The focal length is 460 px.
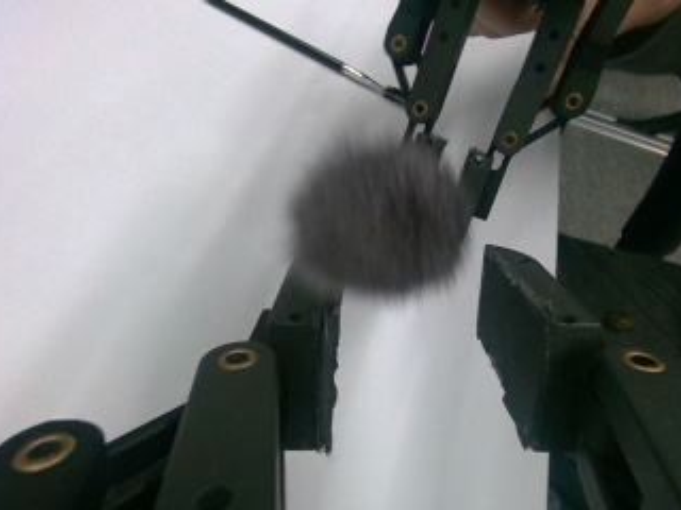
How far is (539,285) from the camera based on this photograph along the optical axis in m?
0.083

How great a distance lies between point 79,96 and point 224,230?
0.121 meters

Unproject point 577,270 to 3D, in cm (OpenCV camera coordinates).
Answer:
(18.1, 1.2, 34.0)

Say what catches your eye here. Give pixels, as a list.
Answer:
- brush [377,217]

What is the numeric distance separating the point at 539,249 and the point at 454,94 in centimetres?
12.3

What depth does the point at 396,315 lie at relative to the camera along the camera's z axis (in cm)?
21.5

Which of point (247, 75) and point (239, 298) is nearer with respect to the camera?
point (239, 298)

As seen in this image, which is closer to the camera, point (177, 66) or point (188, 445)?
point (188, 445)

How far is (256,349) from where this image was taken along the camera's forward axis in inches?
2.90

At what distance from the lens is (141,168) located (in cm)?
24.2

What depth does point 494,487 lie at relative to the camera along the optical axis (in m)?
0.180

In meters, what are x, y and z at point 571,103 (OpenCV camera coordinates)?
(0.077, -0.051, 0.149)

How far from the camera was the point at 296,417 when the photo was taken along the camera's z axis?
0.245 feet

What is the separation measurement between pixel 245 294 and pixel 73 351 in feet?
0.232

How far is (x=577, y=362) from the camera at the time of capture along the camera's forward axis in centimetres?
7.0

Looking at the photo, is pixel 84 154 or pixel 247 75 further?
pixel 247 75

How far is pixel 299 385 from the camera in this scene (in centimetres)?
7.4

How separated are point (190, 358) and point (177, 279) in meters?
0.038
